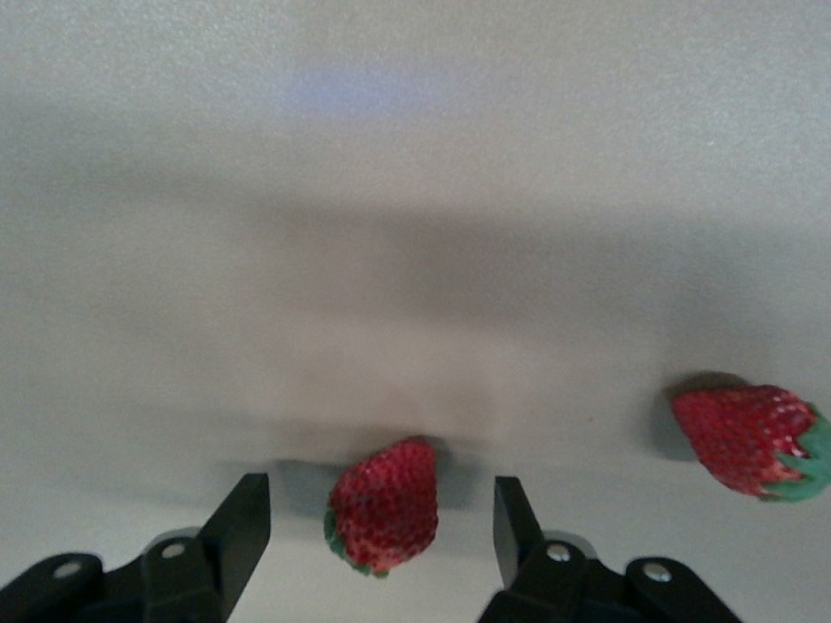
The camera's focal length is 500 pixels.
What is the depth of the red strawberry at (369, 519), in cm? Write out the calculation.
True size ≈ 3.4 cm
Edge pixels: (330, 546), (435, 477)
Size in the image = sqrt((435 - 330)^2 + (546 - 477)^2) = 126 px
Depth = focal length * true size / size in the image = 500 * 3.4 / 126 = 13.5 cm
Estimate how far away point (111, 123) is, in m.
0.123
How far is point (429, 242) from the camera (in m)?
0.134
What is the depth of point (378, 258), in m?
0.135
